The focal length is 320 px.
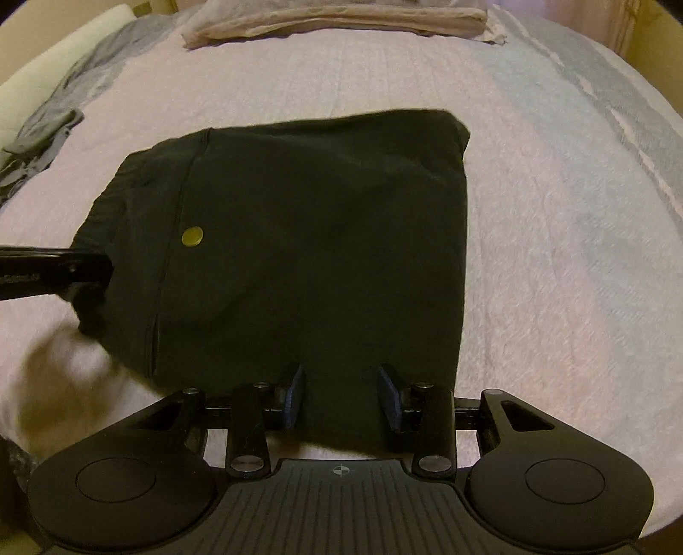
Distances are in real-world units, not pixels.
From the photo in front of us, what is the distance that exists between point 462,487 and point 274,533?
3.6 centimetres

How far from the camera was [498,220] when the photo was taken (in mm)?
200

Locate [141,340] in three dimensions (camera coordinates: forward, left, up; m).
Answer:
(0.145, 0.110, -0.024)

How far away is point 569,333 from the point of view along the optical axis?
159mm

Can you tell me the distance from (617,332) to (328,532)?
0.22 meters

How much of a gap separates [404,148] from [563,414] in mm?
193

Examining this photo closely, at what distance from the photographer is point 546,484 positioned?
46mm

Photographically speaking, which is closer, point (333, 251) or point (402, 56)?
point (333, 251)

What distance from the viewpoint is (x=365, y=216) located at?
0.17 metres

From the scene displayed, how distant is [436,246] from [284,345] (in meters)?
0.10

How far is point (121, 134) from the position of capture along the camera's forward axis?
1.009ft

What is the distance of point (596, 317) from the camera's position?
0.16 m

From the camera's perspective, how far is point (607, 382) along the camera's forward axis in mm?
142

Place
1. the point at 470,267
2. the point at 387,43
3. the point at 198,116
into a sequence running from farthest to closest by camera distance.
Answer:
1. the point at 387,43
2. the point at 198,116
3. the point at 470,267

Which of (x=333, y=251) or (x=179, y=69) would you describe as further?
(x=179, y=69)

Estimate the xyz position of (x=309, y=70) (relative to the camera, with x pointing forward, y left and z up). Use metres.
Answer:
(0.338, 0.045, 0.295)

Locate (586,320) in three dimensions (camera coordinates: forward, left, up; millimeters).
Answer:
(162, -157, -16)

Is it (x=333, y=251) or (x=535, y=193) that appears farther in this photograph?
(x=535, y=193)

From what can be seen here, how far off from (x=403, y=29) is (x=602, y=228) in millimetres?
552

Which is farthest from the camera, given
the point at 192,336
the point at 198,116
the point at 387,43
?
the point at 387,43

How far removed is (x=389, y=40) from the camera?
15.68 inches

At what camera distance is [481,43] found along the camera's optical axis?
0.42 metres

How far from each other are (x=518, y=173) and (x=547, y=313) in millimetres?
131
